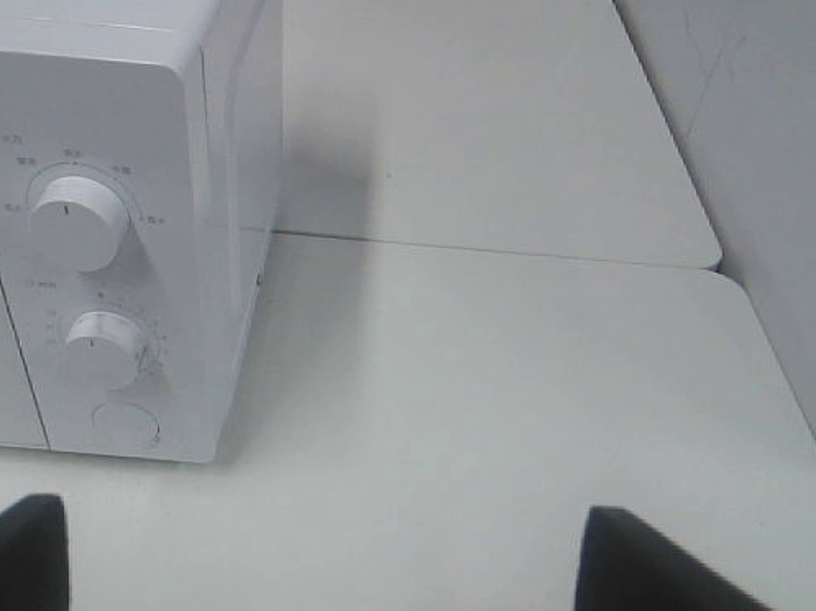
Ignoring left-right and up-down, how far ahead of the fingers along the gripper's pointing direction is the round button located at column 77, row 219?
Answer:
~22.5 cm.
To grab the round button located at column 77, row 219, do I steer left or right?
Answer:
Left.
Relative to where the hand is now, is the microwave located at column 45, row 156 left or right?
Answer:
Left.
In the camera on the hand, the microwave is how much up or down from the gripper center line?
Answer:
Up: 2.5 cm.
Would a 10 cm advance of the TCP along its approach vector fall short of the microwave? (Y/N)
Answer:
Y.
